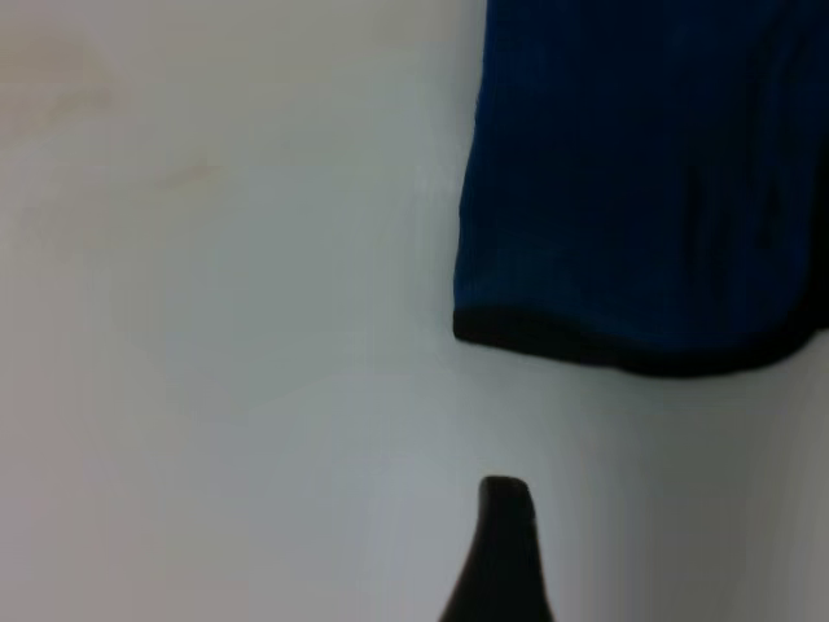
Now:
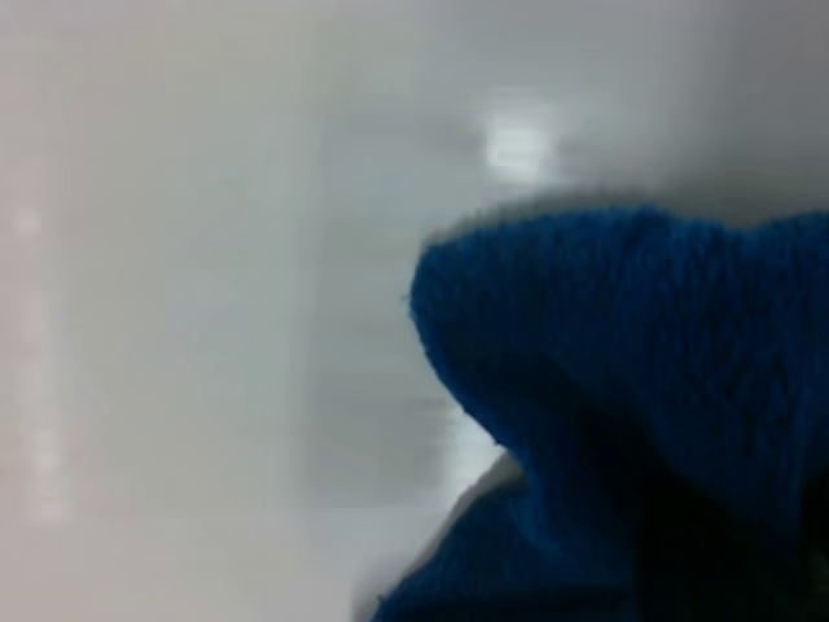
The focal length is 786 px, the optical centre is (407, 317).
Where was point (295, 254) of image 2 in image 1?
out of view
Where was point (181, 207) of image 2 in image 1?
out of view
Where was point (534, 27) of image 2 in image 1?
out of view
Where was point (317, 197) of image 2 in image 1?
out of view
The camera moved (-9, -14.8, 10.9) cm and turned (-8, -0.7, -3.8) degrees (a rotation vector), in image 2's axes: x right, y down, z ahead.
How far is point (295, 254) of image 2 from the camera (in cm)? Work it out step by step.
Same point in image 1: out of view, so can't triangulate
Depth ≈ 11.9 cm
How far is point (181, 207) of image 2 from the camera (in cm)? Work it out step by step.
Same point in image 1: out of view, so can't triangulate
Depth ≈ 11.8 cm
